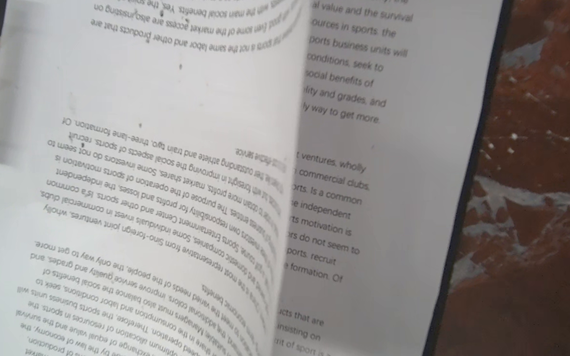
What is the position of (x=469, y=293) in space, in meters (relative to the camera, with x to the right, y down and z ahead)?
(0.075, 0.045, 0.140)

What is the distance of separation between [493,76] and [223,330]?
149mm

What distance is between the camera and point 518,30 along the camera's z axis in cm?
14.2

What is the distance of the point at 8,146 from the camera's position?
14.2 centimetres

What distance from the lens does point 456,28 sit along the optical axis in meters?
0.140

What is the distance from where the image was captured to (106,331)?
0.140 meters

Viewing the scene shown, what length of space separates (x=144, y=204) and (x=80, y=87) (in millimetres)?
57

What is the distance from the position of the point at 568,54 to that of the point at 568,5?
0.017 m

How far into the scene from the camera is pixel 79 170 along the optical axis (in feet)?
0.465

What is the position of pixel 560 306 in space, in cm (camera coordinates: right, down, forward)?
(11.0, 4.9, 13.9)

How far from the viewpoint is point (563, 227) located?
0.140 m

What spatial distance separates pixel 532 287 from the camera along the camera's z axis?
139 millimetres

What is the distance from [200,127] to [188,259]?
5.5cm

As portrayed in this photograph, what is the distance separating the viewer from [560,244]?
0.457 feet

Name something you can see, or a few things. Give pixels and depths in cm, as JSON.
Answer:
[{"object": "sheet", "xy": [129, 212], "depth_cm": 14.1}]
